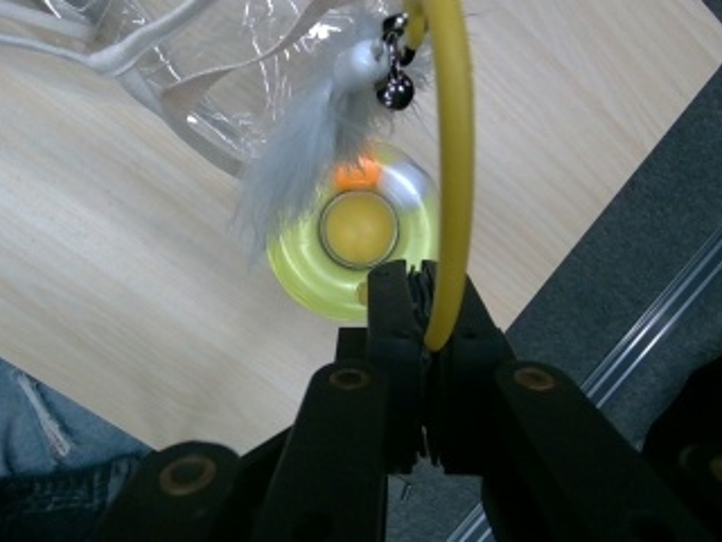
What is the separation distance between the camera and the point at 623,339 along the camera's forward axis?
45.65 inches

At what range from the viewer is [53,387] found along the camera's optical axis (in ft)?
1.34

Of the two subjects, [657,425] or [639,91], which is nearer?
[639,91]

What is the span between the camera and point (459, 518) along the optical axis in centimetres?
120.1

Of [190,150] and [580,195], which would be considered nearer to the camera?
[190,150]

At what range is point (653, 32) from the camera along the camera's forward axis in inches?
16.26

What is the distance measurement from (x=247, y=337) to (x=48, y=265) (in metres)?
0.17

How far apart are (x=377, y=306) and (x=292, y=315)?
33.3 cm

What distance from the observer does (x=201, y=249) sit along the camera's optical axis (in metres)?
0.40

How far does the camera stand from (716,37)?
1.377 feet

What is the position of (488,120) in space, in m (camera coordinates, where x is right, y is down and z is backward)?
(0.108, -0.127, -0.410)

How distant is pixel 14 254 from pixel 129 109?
145mm

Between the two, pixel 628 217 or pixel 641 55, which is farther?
pixel 628 217

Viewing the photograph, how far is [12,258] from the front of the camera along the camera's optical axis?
0.39 metres

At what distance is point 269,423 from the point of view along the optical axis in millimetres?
436

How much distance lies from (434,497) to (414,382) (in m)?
1.23

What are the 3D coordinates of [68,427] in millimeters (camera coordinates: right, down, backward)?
(-258, 139, -437)
